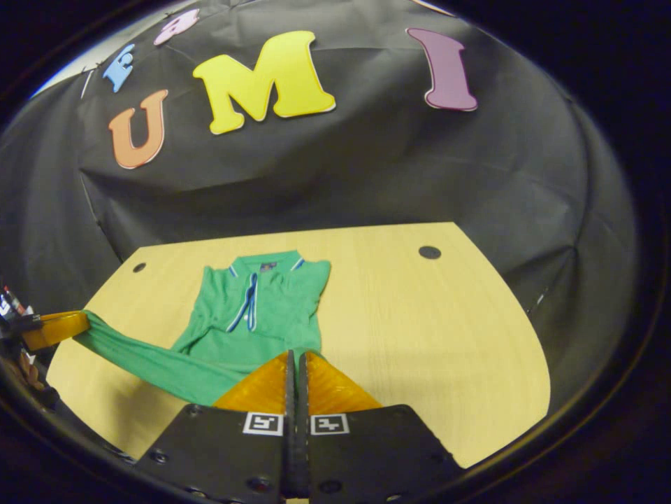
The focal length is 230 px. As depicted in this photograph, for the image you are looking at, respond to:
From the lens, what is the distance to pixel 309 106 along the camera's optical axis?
0.418 m

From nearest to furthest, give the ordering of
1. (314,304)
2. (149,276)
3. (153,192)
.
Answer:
1. (314,304)
2. (149,276)
3. (153,192)

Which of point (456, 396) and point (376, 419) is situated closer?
point (376, 419)

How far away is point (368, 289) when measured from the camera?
41.0 centimetres

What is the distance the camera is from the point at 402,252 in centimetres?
50.0

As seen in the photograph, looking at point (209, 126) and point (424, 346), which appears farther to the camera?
point (209, 126)

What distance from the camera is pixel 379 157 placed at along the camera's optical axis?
1.666ft

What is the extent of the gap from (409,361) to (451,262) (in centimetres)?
27.9

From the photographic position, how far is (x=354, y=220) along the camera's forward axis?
0.633 metres

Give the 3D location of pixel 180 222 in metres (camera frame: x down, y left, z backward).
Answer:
(-0.126, 0.541, -0.648)

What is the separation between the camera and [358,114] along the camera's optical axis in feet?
1.398

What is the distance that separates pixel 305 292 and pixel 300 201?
32.0 centimetres

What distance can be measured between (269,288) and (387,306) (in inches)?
8.65

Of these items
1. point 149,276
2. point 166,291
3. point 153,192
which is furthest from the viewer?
point 153,192

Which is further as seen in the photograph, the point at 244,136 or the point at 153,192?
the point at 153,192

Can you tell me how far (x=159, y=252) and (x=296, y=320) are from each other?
0.584 metres

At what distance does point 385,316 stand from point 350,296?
78mm

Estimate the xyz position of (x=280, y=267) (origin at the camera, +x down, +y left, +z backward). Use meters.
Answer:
(0.038, 0.120, -0.481)

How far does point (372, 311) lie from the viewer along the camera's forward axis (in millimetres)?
363

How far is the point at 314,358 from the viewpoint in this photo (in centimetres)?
12.5

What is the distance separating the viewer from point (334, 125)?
0.451m

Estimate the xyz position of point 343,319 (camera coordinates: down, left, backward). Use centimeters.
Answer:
(12.5, -1.6, -35.4)

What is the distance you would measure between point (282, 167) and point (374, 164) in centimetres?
23.5
